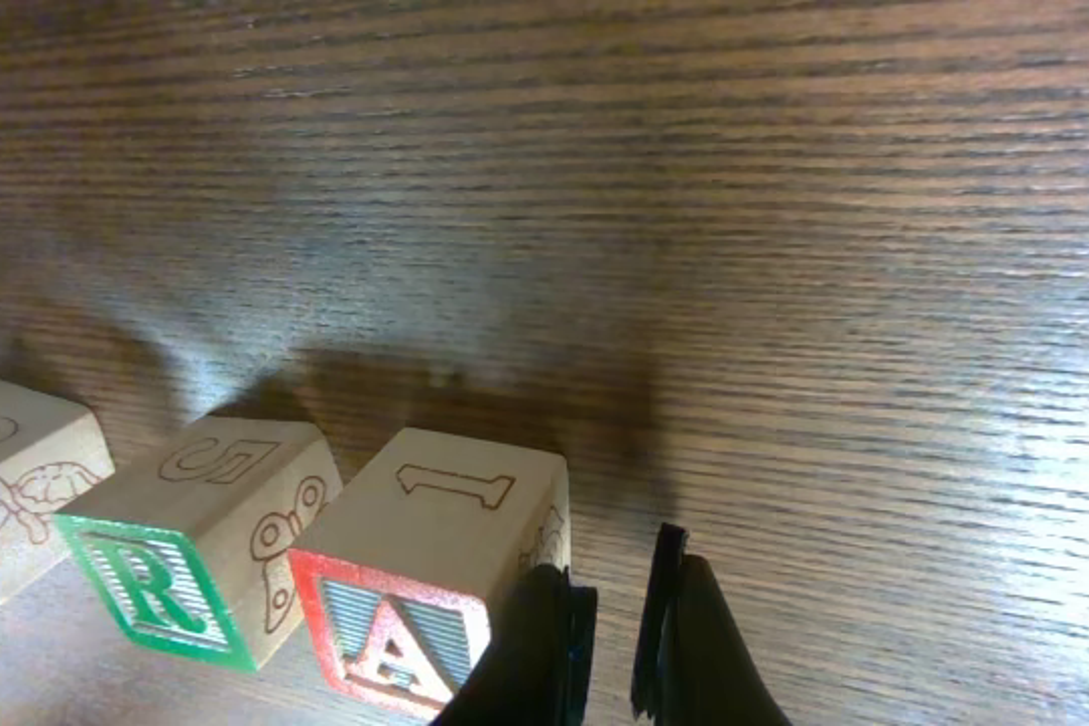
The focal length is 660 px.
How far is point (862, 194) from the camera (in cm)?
7.5
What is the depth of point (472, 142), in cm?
8.6
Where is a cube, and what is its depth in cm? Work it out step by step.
Location: (446, 521)
Opposite edges: (325, 674), (521, 449)
Span in the image = √((521 - 325)² + (674 - 449)²) = 298 px
True span ≈ 4.4 cm
Distance from the camera = focal length · true span / span in the image = 660 · 4.4 / 298 = 9.7 cm
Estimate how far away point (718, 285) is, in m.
0.084
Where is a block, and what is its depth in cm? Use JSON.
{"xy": [182, 535], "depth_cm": 9.2}
